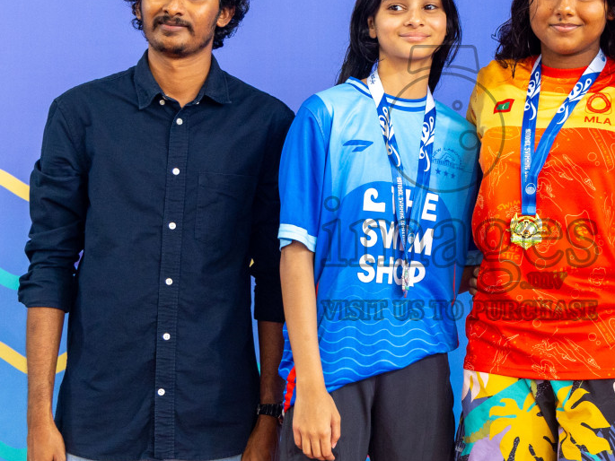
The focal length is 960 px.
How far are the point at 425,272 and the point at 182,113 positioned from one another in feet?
2.11

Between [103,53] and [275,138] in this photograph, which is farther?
[103,53]

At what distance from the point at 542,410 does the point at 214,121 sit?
0.93 meters

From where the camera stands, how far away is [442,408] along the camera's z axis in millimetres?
1898

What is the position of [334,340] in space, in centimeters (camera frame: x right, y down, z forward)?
(5, 21, 189)

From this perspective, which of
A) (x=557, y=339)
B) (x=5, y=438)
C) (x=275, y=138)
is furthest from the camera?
(x=5, y=438)

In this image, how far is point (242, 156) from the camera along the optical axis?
2.09m

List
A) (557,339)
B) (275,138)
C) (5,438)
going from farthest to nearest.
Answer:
(5,438) → (275,138) → (557,339)

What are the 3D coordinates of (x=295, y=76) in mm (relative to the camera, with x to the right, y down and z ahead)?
(-31, -435, 2730)

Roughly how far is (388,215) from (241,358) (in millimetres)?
478

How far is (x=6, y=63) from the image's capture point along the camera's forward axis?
306 cm

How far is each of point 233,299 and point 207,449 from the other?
313 millimetres

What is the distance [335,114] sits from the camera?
75.9 inches

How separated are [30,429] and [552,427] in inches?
42.9

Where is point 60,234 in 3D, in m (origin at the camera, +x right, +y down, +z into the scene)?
(-0.51, 0.01, 2.14)

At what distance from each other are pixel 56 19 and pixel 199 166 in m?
1.17

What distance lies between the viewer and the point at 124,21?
9.64ft

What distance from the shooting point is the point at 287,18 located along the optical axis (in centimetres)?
272

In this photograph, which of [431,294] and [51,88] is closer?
[431,294]

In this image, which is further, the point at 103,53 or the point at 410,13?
the point at 103,53

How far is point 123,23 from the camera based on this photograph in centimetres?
294

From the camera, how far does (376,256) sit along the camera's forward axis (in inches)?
74.4

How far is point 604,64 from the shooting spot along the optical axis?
1.93 meters
